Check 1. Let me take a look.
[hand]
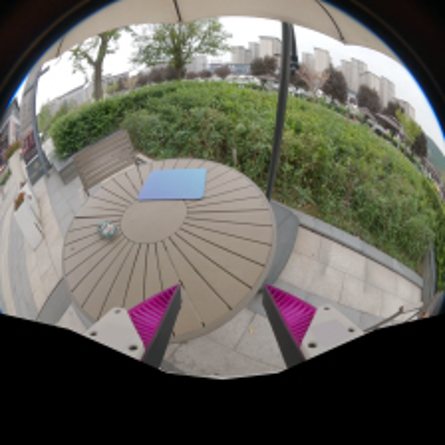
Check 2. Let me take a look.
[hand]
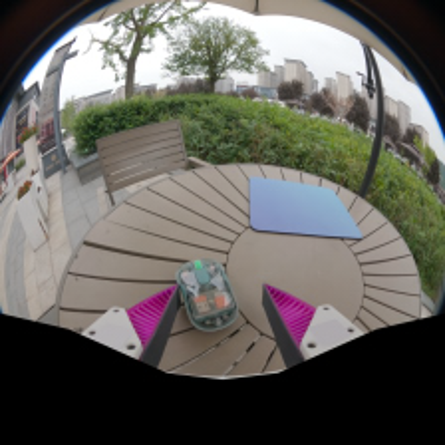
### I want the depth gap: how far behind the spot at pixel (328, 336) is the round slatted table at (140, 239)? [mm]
210

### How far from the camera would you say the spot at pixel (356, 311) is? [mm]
170

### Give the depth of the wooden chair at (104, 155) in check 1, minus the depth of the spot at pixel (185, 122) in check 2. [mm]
-1071

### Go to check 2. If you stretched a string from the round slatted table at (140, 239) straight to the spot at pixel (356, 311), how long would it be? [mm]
370

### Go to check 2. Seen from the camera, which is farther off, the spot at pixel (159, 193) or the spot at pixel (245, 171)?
spot at pixel (245, 171)

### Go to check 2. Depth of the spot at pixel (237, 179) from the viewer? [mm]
454

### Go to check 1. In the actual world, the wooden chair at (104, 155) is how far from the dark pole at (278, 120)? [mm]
1190

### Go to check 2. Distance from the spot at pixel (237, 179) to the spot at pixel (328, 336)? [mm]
428

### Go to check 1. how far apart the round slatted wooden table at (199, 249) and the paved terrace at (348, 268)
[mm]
1544

